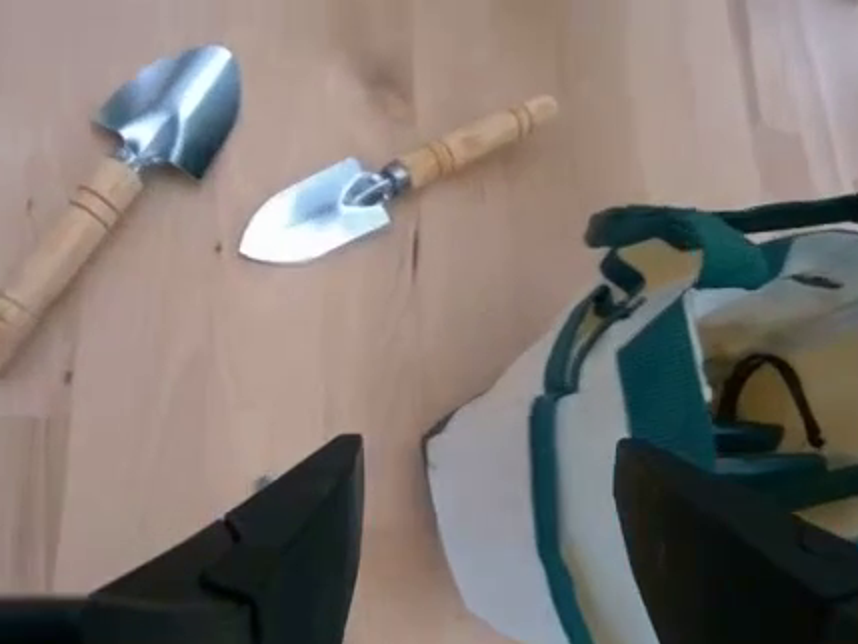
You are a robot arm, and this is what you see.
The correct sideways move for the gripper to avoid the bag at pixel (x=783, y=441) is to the left.
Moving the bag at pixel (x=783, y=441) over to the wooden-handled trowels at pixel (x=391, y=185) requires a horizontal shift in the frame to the left.
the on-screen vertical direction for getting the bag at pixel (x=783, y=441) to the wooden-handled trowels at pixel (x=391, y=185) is up
